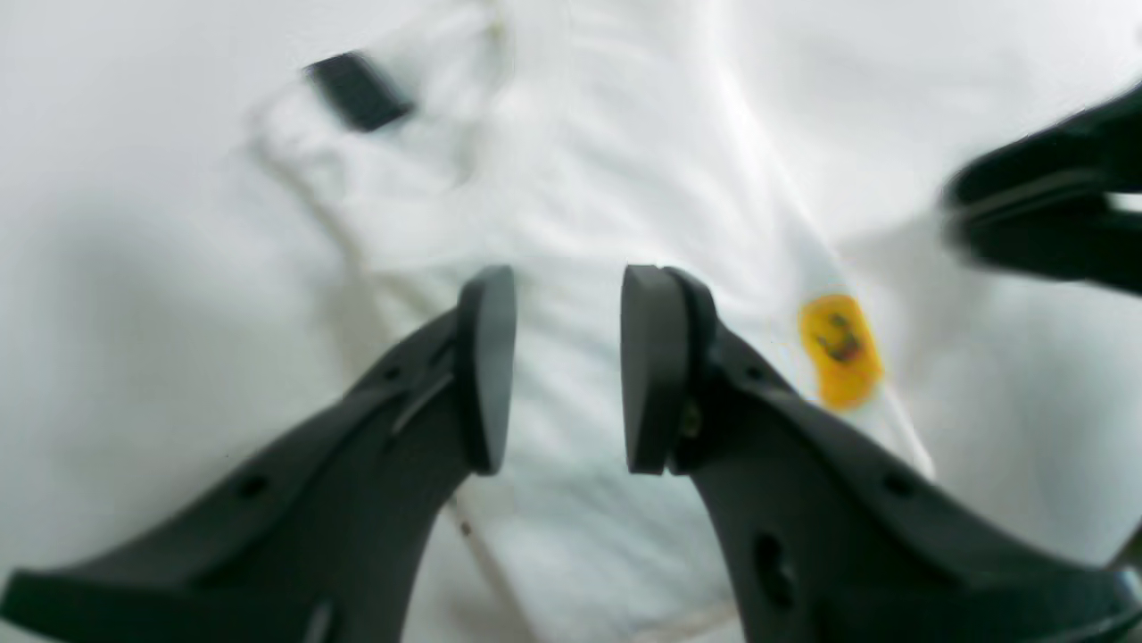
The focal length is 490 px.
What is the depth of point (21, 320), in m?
0.21
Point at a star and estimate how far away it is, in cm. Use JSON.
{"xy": [840, 352], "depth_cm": 20.6}
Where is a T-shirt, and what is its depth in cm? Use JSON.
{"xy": [608, 162], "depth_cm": 20.8}
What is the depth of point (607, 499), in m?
0.20
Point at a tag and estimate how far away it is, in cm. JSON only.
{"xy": [359, 89], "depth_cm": 20.8}
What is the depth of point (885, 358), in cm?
21.1
